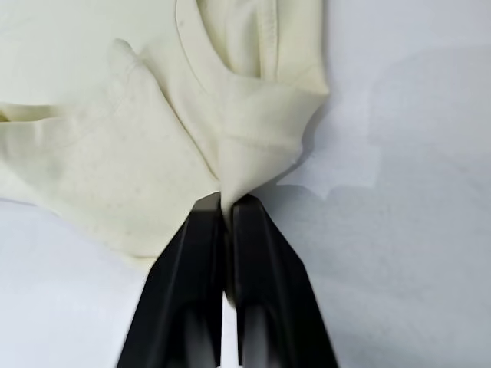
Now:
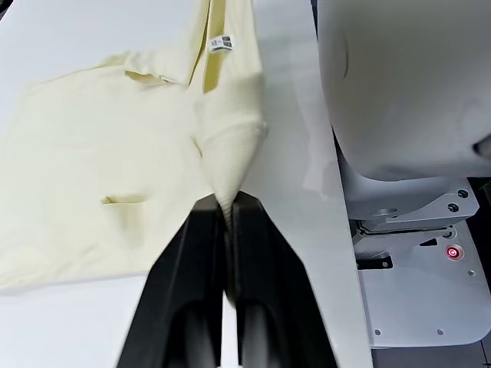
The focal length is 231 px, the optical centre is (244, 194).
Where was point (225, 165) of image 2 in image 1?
moved
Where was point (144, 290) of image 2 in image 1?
on the gripper
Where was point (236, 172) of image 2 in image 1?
moved
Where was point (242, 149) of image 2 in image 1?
moved
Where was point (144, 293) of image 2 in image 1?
on the gripper
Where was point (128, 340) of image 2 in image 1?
on the gripper
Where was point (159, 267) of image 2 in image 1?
on the gripper
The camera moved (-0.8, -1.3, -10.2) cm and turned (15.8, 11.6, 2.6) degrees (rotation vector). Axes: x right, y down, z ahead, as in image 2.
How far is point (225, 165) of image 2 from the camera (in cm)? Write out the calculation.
Match in image 1: it moved, so can't triangulate
Estimated depth ≈ 8.2 cm
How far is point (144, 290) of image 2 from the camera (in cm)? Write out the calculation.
Match in image 1: it moves with the camera, so can't triangulate
Estimated depth ≈ 6.2 cm
